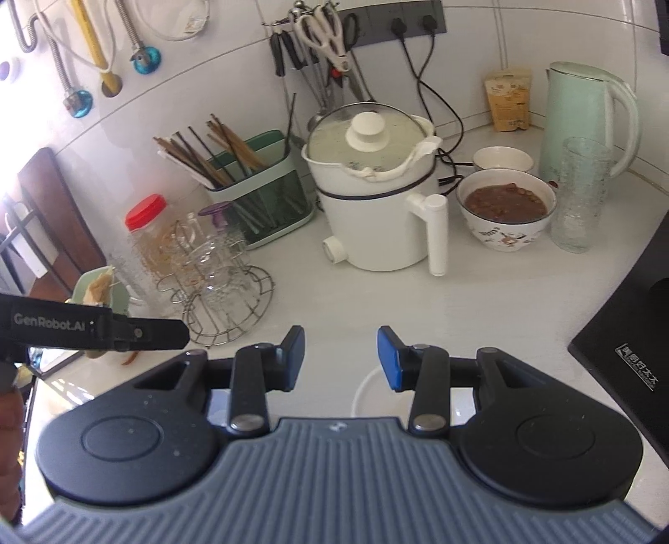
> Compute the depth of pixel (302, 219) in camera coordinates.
It's roughly 583 mm from the lens.
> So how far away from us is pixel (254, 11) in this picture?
426 mm, roughly.
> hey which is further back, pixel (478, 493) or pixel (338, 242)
I think pixel (338, 242).
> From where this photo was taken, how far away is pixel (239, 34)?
Pixel (239, 34) sits about 443 mm away.
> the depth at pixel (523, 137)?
It's about 679 mm away.
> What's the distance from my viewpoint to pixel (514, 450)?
Roughly 42 mm.
